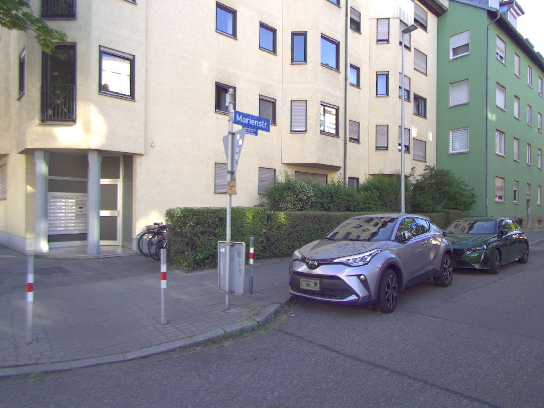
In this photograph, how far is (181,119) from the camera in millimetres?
11018

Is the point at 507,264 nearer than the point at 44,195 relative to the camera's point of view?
Yes

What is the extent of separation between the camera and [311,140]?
1346cm

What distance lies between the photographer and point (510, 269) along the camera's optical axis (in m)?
8.50

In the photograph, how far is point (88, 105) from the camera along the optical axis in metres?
9.13

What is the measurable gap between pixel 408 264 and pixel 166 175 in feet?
25.3

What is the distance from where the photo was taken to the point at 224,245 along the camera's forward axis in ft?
16.6

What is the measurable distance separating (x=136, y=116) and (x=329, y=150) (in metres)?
7.66

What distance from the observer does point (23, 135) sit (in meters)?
9.16

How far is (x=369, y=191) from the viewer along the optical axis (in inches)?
564

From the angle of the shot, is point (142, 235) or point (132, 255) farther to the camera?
point (142, 235)

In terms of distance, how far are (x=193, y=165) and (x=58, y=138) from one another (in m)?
3.78

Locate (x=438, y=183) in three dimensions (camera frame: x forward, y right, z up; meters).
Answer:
(17.31, 8.75, 1.04)

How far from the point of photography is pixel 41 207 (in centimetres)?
957

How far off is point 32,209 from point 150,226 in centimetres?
352

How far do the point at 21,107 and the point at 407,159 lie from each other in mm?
16785

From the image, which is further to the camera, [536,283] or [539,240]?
[539,240]

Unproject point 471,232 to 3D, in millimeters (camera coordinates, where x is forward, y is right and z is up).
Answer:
(8824, 5359, -736)

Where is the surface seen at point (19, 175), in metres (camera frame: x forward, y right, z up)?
(10.37, -7.63, 0.82)

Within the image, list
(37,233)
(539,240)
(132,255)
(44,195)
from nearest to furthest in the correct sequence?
(132,255) < (37,233) < (44,195) < (539,240)

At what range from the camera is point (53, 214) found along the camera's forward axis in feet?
35.7

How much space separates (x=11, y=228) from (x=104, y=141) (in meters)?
5.11

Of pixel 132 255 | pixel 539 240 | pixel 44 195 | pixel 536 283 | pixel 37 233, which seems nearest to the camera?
pixel 536 283
